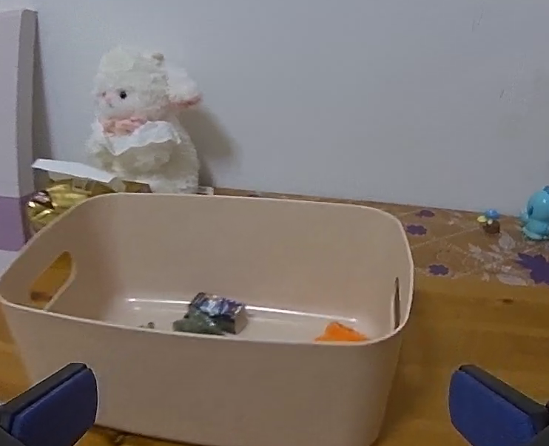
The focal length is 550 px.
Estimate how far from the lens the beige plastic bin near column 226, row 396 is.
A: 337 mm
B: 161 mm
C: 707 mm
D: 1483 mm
A
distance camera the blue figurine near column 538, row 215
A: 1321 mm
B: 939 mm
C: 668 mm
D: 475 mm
C
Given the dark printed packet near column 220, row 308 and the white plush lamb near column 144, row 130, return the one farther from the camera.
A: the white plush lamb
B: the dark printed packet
A
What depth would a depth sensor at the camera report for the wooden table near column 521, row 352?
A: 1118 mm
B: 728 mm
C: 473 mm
C
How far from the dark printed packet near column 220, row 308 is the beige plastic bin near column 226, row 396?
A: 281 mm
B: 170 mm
B
